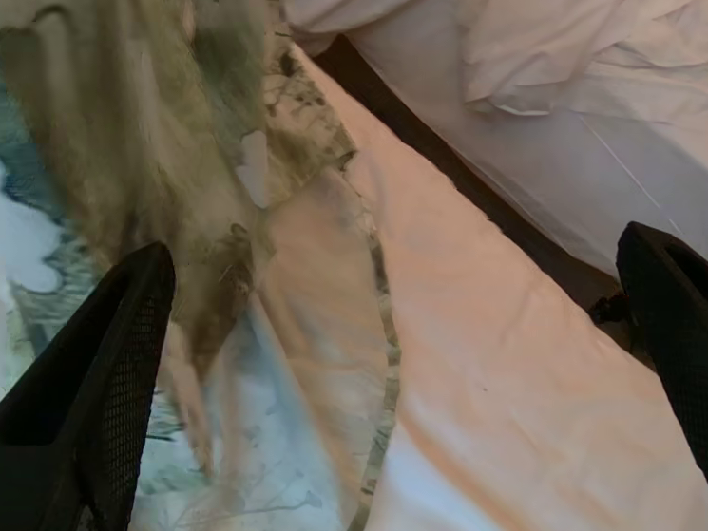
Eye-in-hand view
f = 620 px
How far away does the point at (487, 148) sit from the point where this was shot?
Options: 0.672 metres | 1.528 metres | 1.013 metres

1.013 metres

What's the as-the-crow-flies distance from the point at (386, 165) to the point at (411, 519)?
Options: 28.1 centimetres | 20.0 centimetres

28.1 centimetres

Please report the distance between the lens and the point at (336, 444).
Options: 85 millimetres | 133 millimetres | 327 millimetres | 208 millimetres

327 millimetres

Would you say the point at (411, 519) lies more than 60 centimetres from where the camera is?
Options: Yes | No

No

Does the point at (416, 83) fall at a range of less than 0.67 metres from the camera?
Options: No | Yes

No

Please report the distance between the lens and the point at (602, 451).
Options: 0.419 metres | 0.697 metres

0.419 metres

